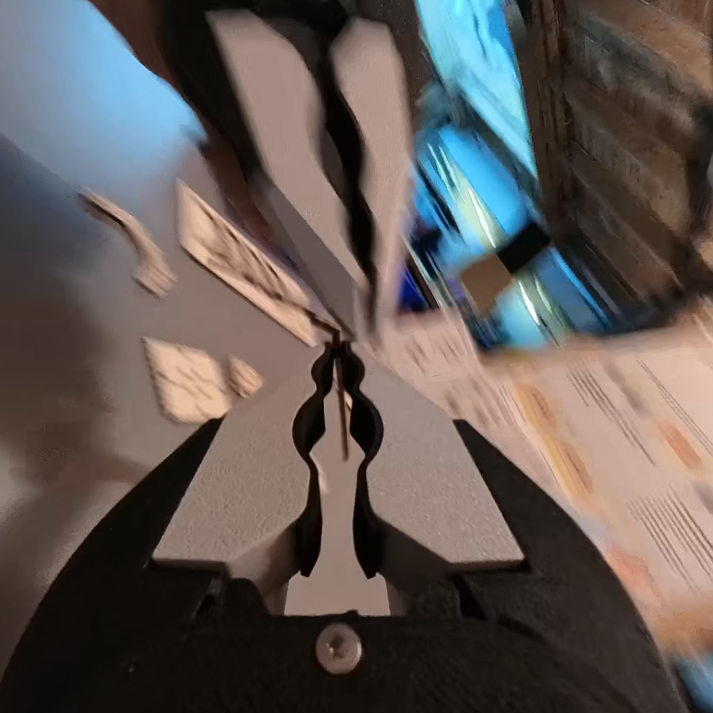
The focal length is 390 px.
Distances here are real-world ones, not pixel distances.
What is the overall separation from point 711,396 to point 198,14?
0.654m

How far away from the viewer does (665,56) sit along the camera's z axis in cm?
357.8

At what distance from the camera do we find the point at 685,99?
3920 millimetres

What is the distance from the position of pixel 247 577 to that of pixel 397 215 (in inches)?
4.88

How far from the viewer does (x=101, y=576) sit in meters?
0.057

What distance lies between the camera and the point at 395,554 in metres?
0.068

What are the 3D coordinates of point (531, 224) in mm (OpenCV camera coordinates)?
(840, -633, 1977)

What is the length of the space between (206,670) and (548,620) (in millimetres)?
47

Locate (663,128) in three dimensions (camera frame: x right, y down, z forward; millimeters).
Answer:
(3168, -2353, 4364)

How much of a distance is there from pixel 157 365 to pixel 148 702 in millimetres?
189

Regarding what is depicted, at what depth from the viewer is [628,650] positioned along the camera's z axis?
0.053 m

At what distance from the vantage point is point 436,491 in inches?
2.96

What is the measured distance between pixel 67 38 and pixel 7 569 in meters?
0.376

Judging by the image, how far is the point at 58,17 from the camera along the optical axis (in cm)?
30.0

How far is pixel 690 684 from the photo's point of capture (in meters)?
2.795

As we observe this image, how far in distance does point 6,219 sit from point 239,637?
0.217 metres

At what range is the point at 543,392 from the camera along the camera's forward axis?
526 millimetres

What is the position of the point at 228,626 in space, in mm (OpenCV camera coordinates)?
(-17, 36, 49)
